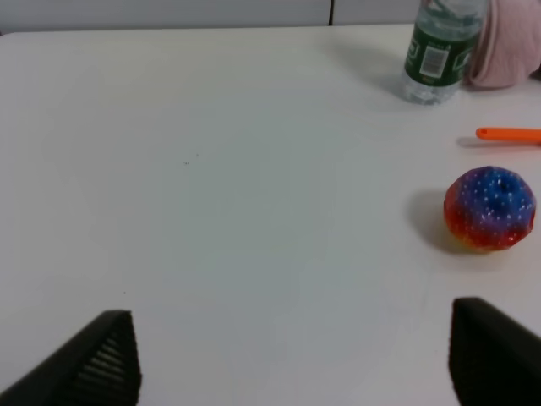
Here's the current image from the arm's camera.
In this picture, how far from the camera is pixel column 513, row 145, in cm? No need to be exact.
52 cm or so.

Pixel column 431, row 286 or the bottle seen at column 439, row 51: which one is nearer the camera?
The nearer one is pixel column 431, row 286.

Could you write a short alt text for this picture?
A mostly empty white tabletop with a few small items along the right side and dark gripper fingers at the bottom corners.

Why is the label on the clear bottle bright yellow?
It isn't yellow; the label is green.

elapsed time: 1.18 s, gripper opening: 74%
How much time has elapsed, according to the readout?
1.18 s

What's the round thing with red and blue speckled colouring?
It looks like a ball.

